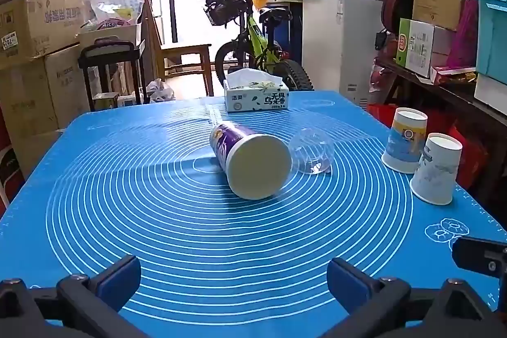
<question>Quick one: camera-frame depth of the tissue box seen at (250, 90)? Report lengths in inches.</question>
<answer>about 24.3 inches</answer>
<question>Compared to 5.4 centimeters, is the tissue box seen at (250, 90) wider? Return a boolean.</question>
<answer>true</answer>
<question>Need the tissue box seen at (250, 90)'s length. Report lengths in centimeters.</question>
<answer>about 13.3 centimeters</answer>
